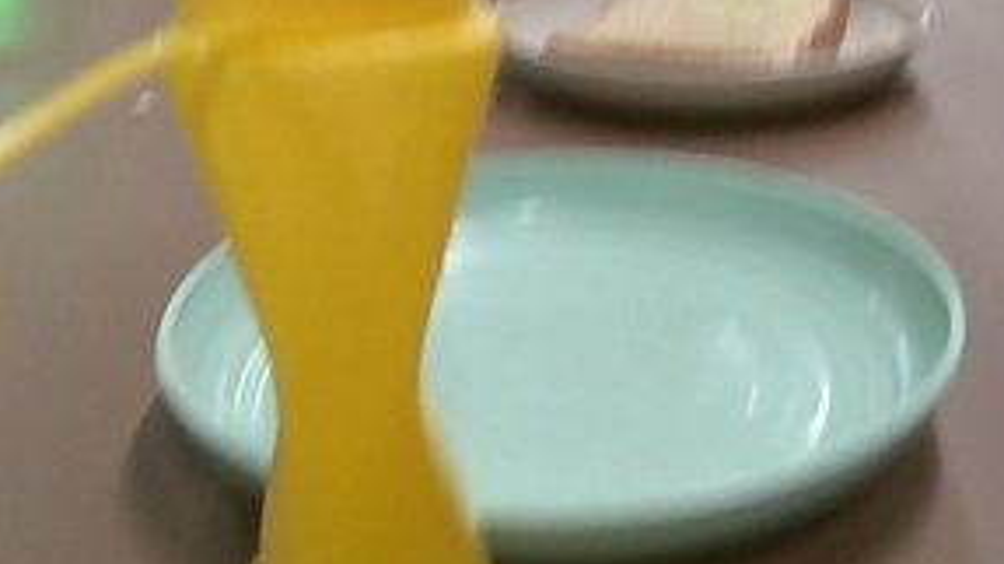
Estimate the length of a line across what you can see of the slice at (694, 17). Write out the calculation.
Actual span ≈ 11.6 cm
Edges: (592, 17), (848, 17)
Span in pixels = 848 - 592 = 256 px
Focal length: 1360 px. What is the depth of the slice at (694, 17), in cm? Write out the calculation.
Distance = focal length · actual span / span in pixels = 1360 · 11.6 / 256 = 61.6 cm
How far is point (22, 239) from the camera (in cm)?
45.9
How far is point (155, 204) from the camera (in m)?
0.483
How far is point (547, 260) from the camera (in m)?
0.405
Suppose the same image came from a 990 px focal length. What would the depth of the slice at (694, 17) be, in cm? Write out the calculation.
Distance = focal length · actual span / span in pixels = 990 · 11.6 / 256 = 44.9 cm
